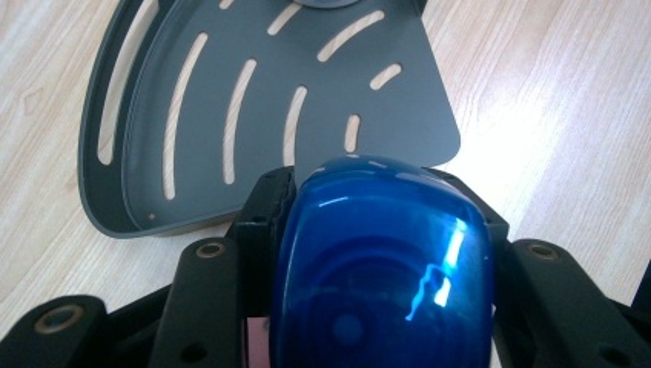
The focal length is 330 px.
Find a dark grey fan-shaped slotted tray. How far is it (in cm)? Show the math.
Pixel: (407, 132)
Edges: (81, 131), (428, 45)
Span in the image = sqrt((428 - 81)**2 + (131 - 45)**2) = 357 px
Actual span ~ 22.0 cm
Distance = focal length * actual span / span in the image = 330 * 22.0 / 357 = 20.3 cm
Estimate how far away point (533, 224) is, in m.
0.209
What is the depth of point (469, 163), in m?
0.216
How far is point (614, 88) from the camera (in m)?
0.218
